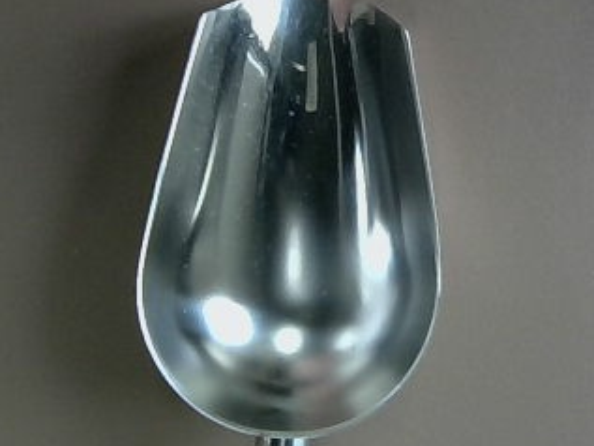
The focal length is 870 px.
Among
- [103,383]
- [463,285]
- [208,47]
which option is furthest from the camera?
[103,383]

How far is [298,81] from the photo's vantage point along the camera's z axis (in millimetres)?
298

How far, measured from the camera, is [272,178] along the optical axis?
0.298 metres

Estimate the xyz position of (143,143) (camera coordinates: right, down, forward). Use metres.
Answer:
(-0.055, -0.029, 0.320)

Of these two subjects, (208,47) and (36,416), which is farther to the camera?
(36,416)

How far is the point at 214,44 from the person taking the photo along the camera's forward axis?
11.42 inches

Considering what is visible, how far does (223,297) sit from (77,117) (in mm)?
87

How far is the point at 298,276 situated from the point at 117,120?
88mm

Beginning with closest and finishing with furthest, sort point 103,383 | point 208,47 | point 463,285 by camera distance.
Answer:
1. point 208,47
2. point 463,285
3. point 103,383

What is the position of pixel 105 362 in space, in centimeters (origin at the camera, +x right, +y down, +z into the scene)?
(-7.1, 5.2, 33.6)

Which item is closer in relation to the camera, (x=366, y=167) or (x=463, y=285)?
(x=366, y=167)

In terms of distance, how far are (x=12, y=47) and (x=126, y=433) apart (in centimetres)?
14.9

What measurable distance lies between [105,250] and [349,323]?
9.6 centimetres

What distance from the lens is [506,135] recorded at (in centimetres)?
30.5

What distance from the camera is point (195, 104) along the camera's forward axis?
290mm

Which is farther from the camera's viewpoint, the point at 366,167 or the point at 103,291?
the point at 103,291

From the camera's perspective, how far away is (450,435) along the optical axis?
1.071 feet

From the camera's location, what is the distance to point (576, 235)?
30.9cm

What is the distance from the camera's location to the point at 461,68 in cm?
30.3

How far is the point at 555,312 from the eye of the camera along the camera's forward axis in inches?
12.37

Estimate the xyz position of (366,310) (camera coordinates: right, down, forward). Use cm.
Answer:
(2.4, 3.0, 29.5)

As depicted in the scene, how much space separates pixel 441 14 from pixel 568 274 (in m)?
0.105

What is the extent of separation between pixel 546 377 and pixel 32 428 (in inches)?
7.68
